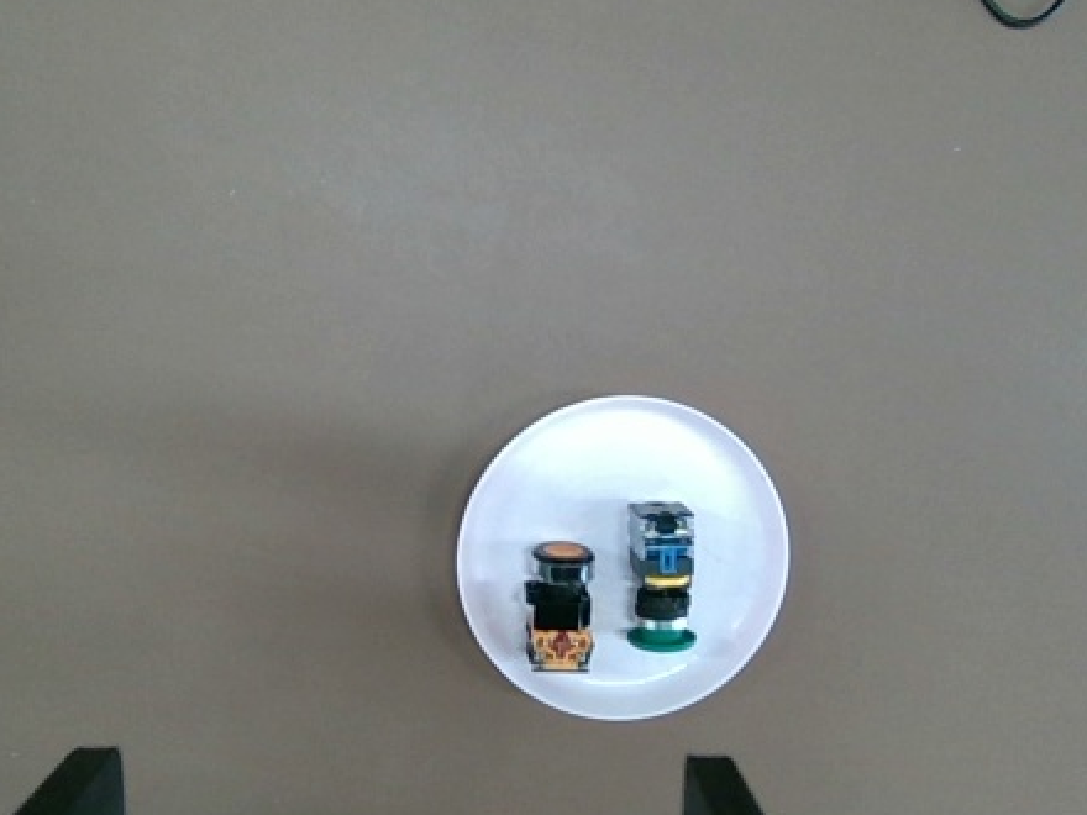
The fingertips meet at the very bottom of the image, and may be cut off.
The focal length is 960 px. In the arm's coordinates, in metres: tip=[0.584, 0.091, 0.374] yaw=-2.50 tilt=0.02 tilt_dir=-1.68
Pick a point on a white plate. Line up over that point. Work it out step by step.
White plate: at (571, 475)
Where the gripper would land: (440, 470)
Offset right in the image: about 0.074 m
Offset up in the image: about -0.003 m
Image right, in the arm's axes = (cos(yaw), sin(yaw)) = (cos(-2.50), sin(-2.50)) = (-0.801, -0.598)
Image up, in the arm's axes = (-sin(yaw), cos(yaw)) = (0.598, -0.801)
Move = offset right * image right + offset up * image up = 0.074 * (-0.801, -0.598) + (-0.003) * (0.598, -0.801) = (-0.061, -0.042) m
Target = tip + move = (0.584, 0.091) + (-0.061, -0.042) = (0.523, 0.049) m
Distance to move = sqrt((-0.061)^2 + (-0.042)^2) = 0.074 m
Lined up already (within 0.02 m)? 0.074 >= 0.02, so no
